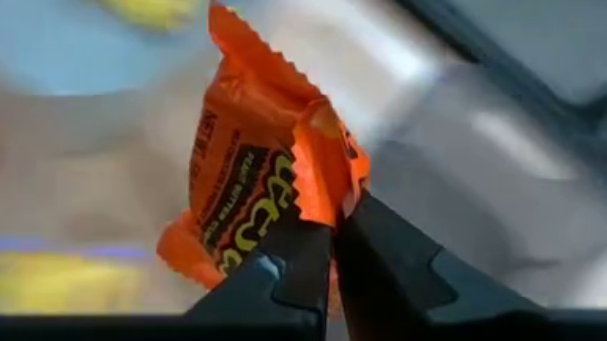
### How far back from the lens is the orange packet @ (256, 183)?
Around 11.0 cm.

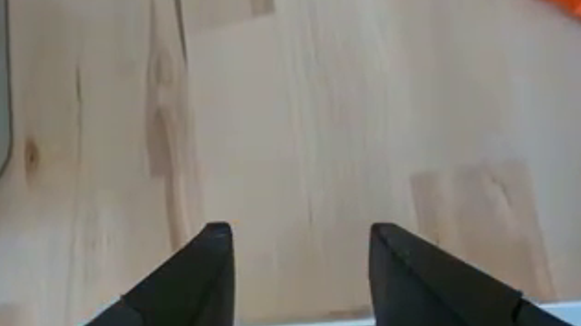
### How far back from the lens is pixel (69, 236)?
Around 26.8 cm.

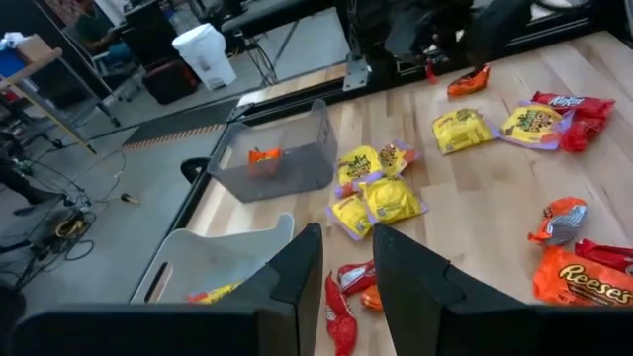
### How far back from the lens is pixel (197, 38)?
Around 332.2 cm.

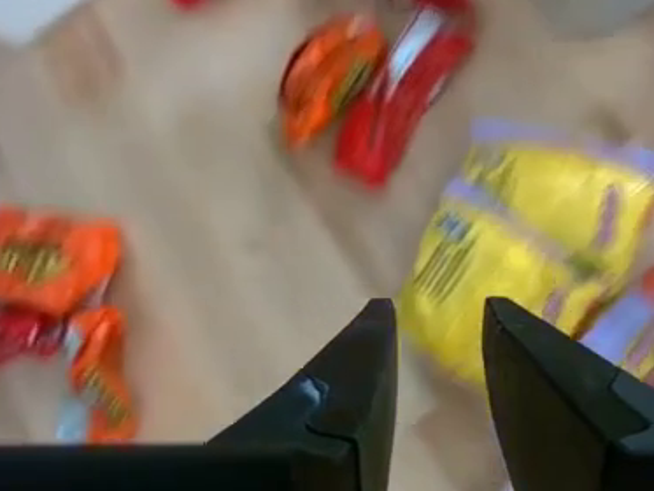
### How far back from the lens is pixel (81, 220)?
Around 31.0 cm.

